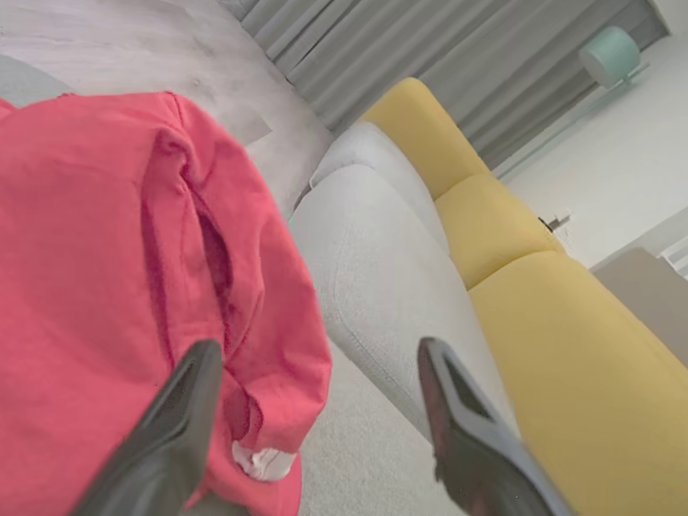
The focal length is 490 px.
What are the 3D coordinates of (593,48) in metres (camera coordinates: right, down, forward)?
(1.416, -1.179, 2.980)

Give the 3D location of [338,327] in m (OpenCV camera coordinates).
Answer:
(-0.006, 0.090, 0.634)

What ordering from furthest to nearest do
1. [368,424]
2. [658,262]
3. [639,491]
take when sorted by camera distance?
1. [658,262]
2. [639,491]
3. [368,424]

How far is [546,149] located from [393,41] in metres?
1.245

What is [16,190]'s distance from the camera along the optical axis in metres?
0.153

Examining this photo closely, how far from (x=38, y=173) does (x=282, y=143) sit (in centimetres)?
226.1

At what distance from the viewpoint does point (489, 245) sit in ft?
6.192

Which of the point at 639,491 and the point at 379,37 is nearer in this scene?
the point at 639,491

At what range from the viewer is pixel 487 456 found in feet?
0.243

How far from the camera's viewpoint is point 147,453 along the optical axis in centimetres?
7.0

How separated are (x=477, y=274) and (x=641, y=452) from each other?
1010mm

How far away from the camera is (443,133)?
2.827 meters

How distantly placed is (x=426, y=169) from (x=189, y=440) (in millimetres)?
2885

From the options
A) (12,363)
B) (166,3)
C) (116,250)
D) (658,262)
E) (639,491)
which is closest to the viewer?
(12,363)

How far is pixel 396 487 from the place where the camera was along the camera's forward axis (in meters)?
0.350

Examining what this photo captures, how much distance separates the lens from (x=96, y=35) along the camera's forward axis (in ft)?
4.756

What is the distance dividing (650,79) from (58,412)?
3.596m

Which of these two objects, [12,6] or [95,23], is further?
[95,23]

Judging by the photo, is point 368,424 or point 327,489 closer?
point 327,489

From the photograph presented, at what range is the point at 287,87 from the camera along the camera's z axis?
3358 mm

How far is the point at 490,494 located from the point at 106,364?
13.9 centimetres

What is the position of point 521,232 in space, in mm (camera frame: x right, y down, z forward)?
(633, -88, 1812)

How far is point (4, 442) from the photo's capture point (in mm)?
133
